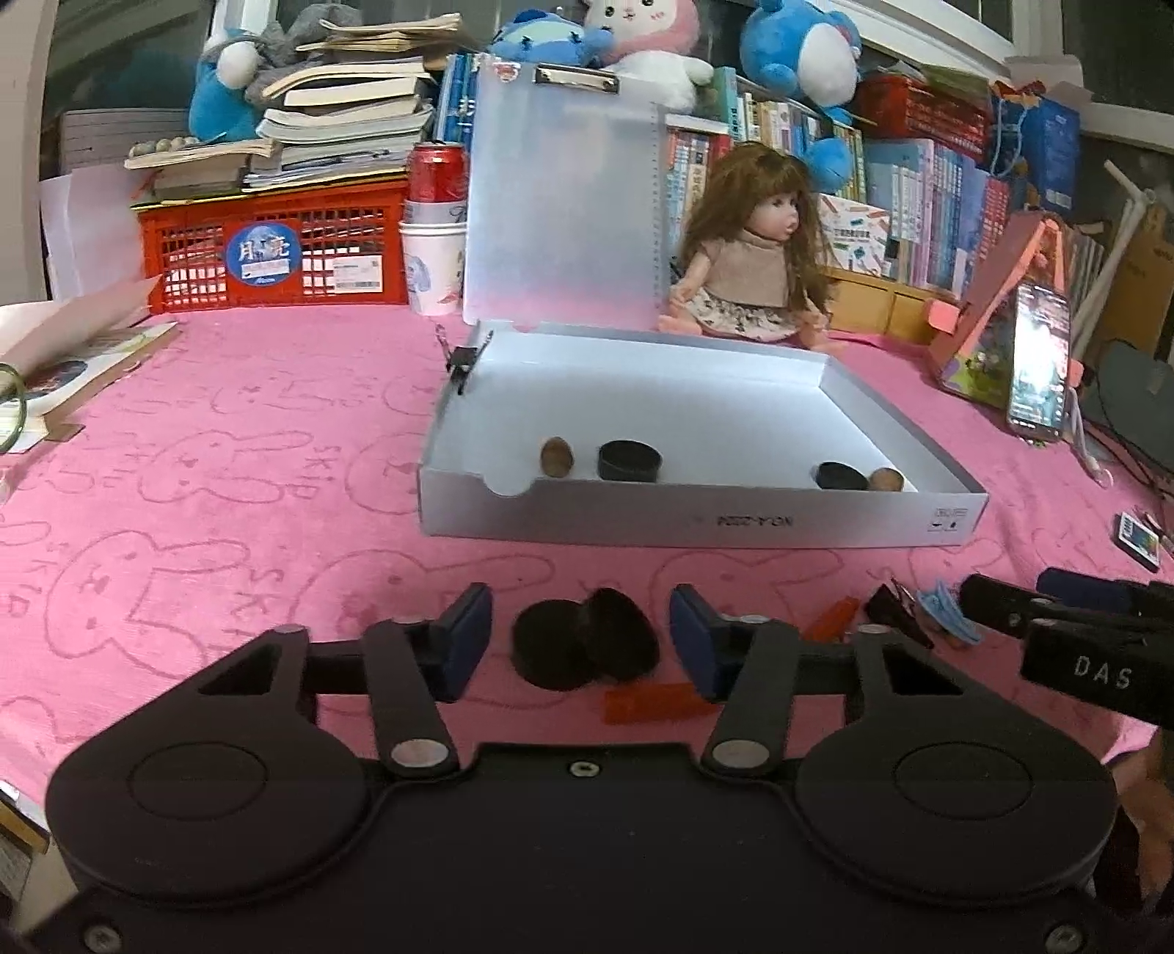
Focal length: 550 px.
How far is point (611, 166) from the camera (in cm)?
55.0
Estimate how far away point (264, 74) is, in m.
0.460
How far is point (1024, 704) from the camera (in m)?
0.164
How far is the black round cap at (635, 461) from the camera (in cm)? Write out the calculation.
True size ≈ 3.3 cm
Edge pixels: (598, 458), (660, 463)
Size in pixels = √((660 − 598)² + (463 − 458)²) = 62 px
Distance from the camera = focal length × true size / size in pixels = 550 × 3.3 / 62 = 29.3 cm
